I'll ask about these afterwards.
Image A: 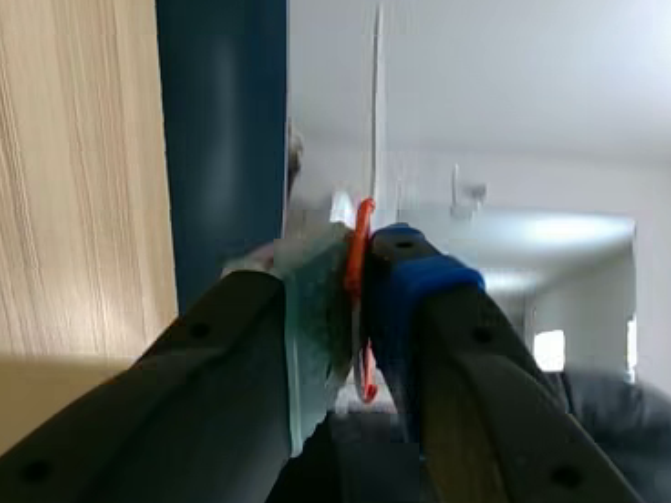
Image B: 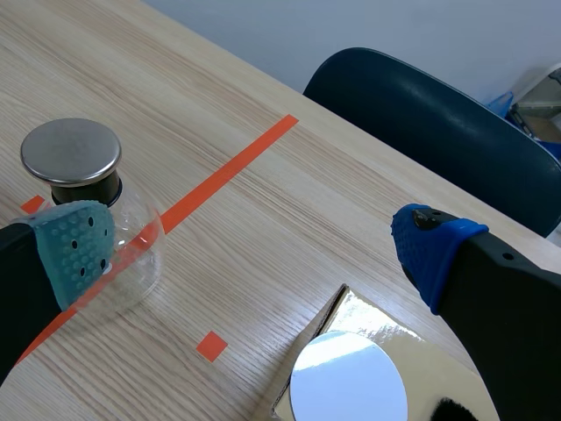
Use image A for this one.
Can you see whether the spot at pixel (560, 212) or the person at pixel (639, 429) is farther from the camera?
the spot at pixel (560, 212)
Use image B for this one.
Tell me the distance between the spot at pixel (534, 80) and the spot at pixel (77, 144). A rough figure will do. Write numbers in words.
two hundred one centimetres
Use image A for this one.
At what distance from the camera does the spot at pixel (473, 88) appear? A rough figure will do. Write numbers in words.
two hundred thirty-two centimetres
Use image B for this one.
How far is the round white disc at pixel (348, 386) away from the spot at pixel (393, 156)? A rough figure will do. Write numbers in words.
thirty-eight centimetres
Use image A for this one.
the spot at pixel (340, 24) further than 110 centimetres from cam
yes
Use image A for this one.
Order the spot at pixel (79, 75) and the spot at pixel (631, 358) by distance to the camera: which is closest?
the spot at pixel (79, 75)
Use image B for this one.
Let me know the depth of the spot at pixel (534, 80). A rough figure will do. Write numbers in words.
one hundred sixty-one centimetres
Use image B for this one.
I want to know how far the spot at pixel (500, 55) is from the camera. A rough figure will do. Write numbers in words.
one hundred forty-eight centimetres
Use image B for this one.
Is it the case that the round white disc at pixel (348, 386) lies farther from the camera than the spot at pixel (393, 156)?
no
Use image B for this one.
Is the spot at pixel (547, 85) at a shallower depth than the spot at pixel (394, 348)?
no
